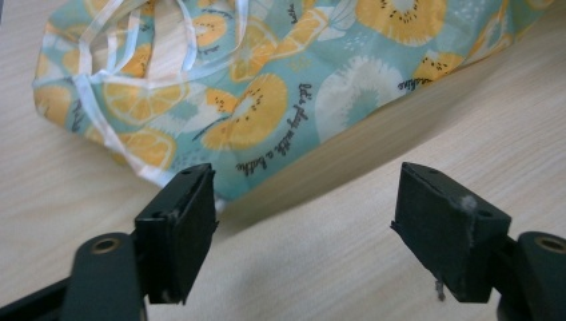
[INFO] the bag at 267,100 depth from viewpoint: 0.13 m
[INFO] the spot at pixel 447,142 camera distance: 0.16 m
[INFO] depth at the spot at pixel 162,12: 0.26 m
